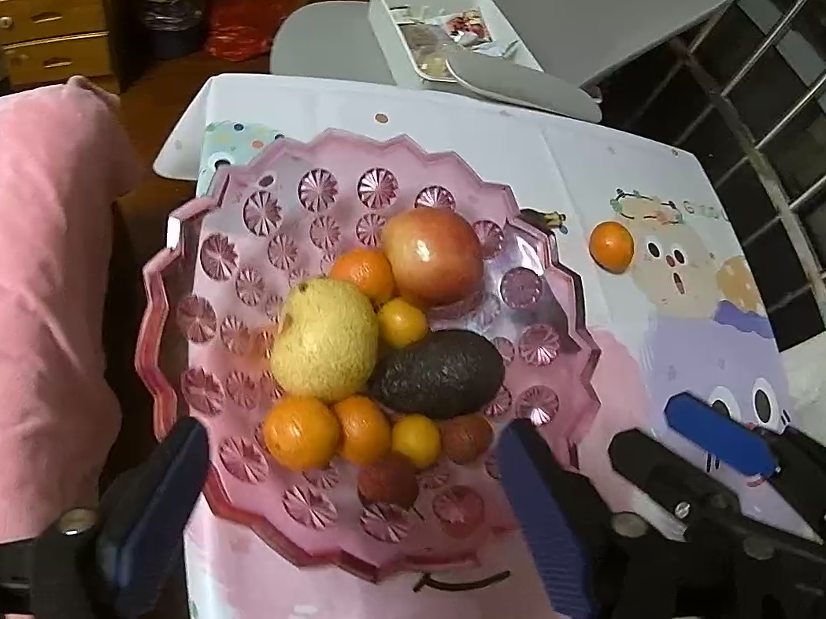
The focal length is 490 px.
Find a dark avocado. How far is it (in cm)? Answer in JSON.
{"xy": [437, 373], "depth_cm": 27.5}
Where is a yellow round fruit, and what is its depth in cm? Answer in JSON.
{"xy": [324, 337], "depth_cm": 25.7}
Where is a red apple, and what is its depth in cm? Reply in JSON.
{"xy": [433, 256], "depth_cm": 28.8}
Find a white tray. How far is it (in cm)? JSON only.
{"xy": [429, 19], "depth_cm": 83.2}
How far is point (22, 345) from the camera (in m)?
0.409
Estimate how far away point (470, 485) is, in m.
0.266
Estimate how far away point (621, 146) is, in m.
0.518
